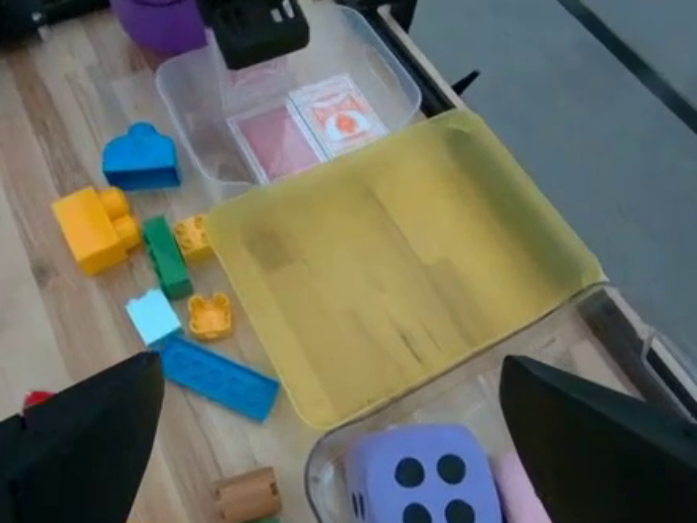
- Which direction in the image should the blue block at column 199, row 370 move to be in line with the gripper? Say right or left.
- right
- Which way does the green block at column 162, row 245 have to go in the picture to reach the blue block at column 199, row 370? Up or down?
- down
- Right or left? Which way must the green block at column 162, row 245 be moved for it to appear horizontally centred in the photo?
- right
